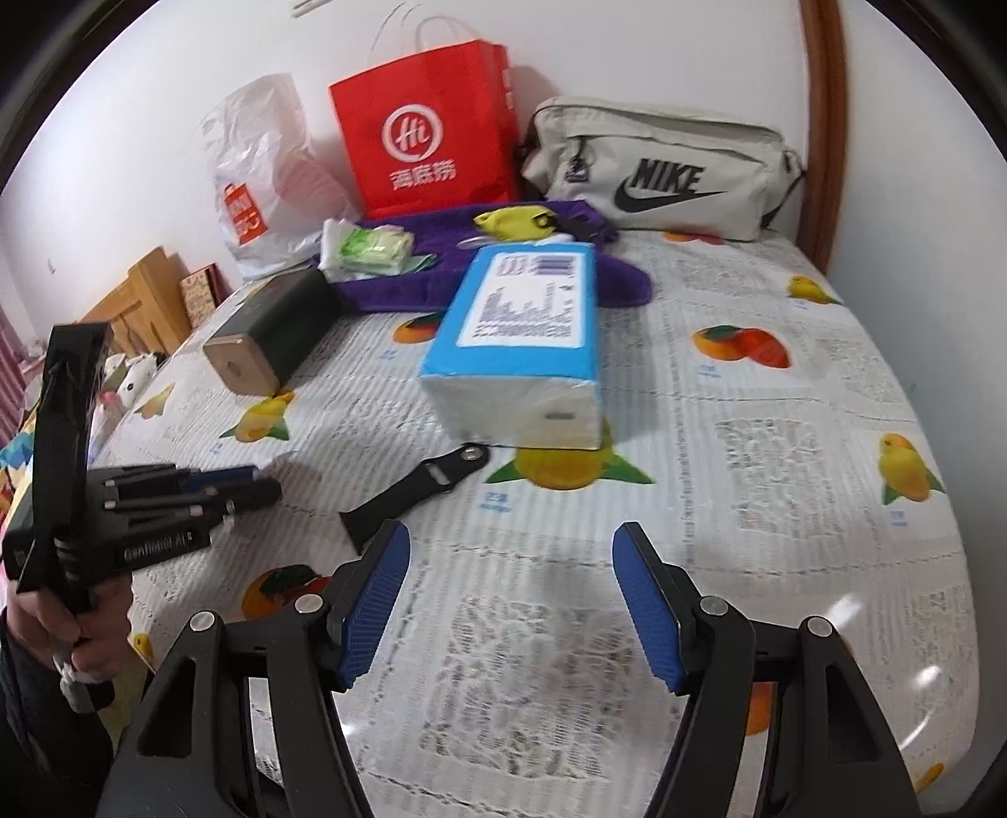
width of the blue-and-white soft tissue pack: 8.6 centimetres
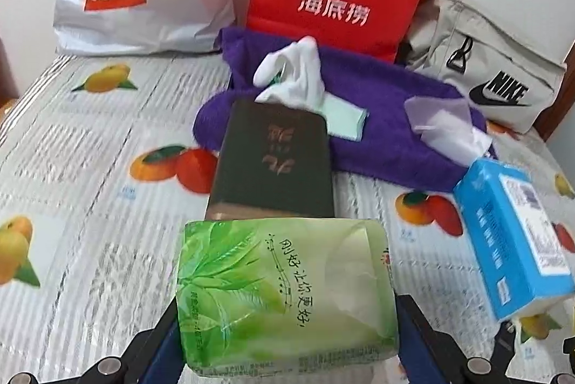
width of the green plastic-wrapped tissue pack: 5.1 centimetres
